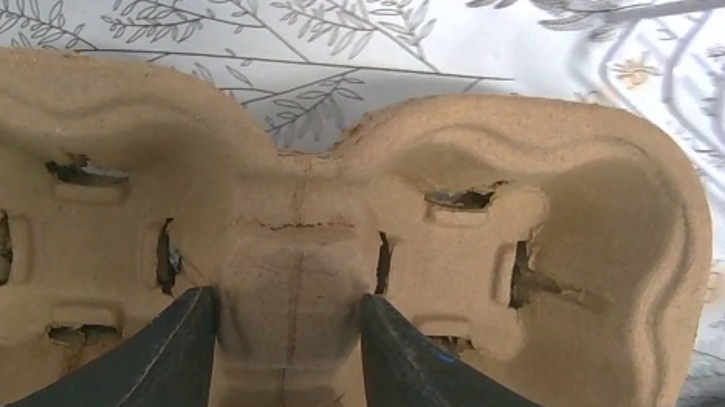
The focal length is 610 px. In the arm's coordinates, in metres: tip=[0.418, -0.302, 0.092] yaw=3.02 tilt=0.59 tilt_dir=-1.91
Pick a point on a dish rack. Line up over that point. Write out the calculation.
Dish rack: at (722, 93)
Going straight down, the gripper lands at: (286, 308)
Error right in the image ≈ 0.163 m
Error up in the image ≈ 0.047 m
Image right, in the arm's axes = (cos(yaw), sin(yaw)) = (cos(3.02), sin(3.02)) = (-0.993, 0.121)
Image up, in the arm's axes = (-sin(yaw), cos(yaw)) = (-0.121, -0.993)
Move = error right · image right + error up · image up = 0.163 · (-0.993, 0.121) + 0.047 · (-0.121, -0.993) = (-0.168, -0.027) m
Target = tip + move = (0.418, -0.302) + (-0.168, -0.027) = (0.250, -0.329) m
Distance to move = √((-0.168)² + (-0.027)²) = 0.170 m
Lined up already (within 0.02 m)? 0.170 ≥ 0.02, so no
